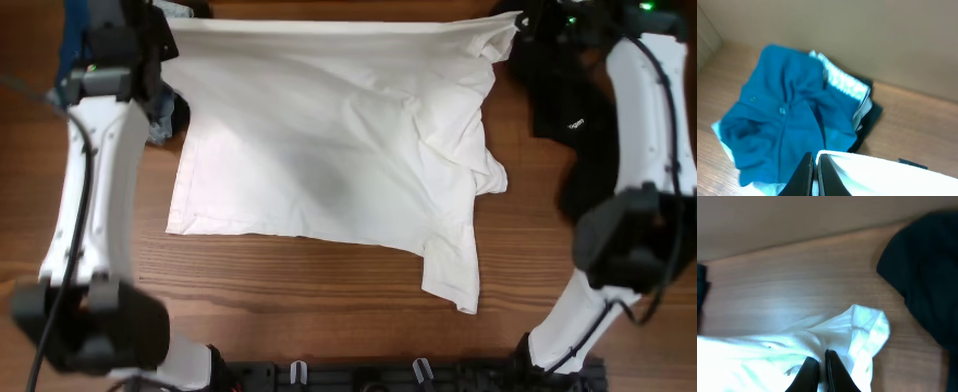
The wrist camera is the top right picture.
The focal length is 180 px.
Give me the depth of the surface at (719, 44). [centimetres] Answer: It's 55.2 cm away.
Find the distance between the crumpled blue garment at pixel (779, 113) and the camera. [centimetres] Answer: Depth: 32.6 cm.
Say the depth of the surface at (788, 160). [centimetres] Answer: Around 25.4 cm.
